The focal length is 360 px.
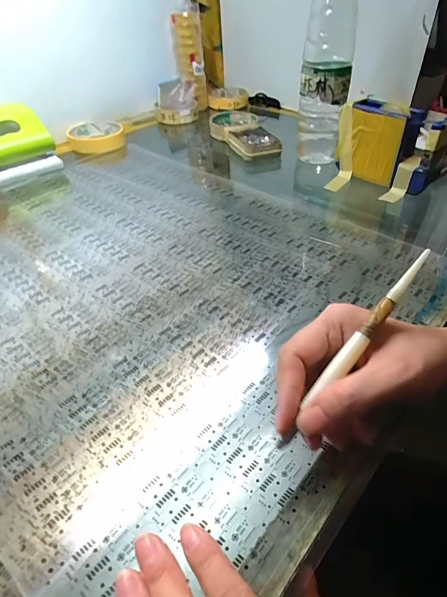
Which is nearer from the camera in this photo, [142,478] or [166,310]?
[142,478]

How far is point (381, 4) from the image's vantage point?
0.635m

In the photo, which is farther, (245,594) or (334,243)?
(334,243)

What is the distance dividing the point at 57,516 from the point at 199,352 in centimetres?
13.4

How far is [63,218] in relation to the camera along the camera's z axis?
0.459 metres

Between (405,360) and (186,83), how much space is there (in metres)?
0.778

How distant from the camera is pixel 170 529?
17.7cm

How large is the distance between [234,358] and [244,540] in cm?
12.5

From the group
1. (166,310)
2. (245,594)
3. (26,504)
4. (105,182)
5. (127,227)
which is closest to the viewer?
(245,594)

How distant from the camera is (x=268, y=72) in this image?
0.760 metres

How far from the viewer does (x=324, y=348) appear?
0.195m

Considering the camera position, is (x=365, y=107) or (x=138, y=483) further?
(x=365, y=107)

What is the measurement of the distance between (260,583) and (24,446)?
0.163m

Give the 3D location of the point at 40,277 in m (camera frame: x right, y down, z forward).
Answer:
(-0.173, -0.017, 0.365)

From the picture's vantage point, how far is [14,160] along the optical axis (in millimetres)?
559

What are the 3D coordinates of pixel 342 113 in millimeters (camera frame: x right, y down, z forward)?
(156, -234, 481)

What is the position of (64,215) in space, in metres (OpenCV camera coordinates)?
(-0.187, -0.095, 0.464)

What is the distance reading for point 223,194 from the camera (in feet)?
1.598

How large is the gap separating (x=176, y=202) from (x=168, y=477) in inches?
13.91

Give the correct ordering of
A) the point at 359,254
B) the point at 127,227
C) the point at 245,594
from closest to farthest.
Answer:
the point at 245,594 → the point at 359,254 → the point at 127,227

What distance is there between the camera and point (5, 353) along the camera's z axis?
0.289 metres

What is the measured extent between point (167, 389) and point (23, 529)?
109 millimetres

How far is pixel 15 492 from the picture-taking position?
202mm
